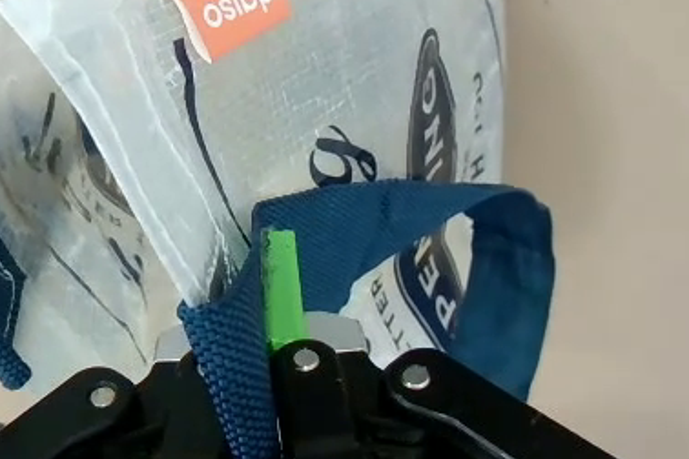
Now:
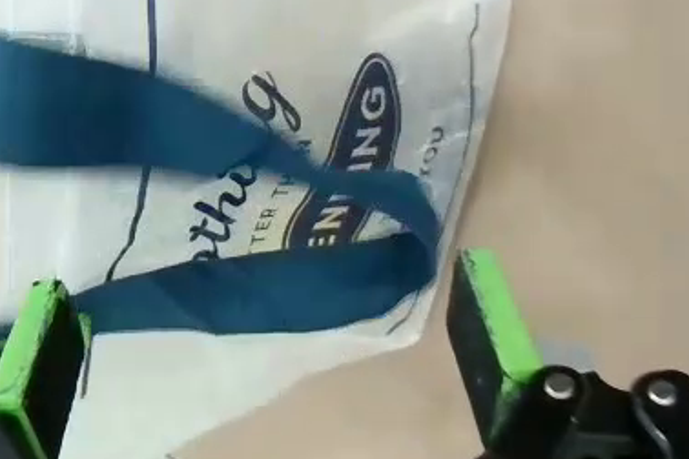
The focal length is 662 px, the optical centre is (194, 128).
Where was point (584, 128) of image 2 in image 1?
[613, 60]
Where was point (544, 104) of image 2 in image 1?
[569, 40]
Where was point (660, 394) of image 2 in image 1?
on the gripper
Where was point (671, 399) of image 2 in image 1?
on the gripper
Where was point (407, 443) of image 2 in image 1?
hidden
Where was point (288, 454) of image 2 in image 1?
hidden
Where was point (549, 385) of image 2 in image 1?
on the gripper
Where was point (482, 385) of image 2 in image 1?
on the gripper
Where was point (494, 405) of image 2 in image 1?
on the gripper
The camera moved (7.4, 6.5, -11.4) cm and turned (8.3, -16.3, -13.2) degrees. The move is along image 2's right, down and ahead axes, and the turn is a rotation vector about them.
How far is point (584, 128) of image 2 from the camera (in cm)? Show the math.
Same point in image 1: (613, 60)
Lens distortion: too large to triangulate
Estimated depth ≈ 34.7 cm
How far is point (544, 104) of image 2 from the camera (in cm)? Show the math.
Same point in image 1: (569, 40)
Lens distortion: too large to triangulate
Estimated depth ≈ 36.2 cm
